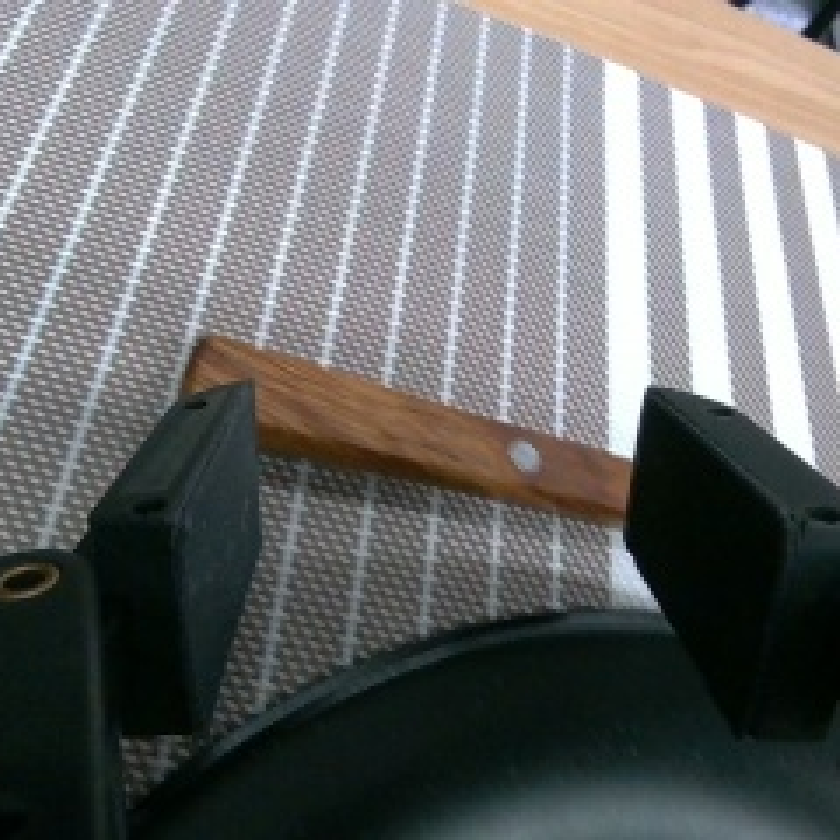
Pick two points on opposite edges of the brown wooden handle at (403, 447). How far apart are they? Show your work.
Physical size ≈ 1.4 cm
Edge pixels: (395, 475), (417, 401)
Apparent size = √((417 - 395)² + (475 - 401)²) = 77 px
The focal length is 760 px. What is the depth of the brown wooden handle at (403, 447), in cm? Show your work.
Distance from the camera = focal length · physical size / apparent size = 760 · 1.4 / 77 = 13.8 cm
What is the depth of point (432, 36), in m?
0.200
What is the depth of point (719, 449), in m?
0.084
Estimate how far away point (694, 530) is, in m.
0.087
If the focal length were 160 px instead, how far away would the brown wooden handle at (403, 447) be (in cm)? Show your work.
Distance from the camera = focal length · physical size / apparent size = 160 · 1.4 / 77 = 2.9 cm
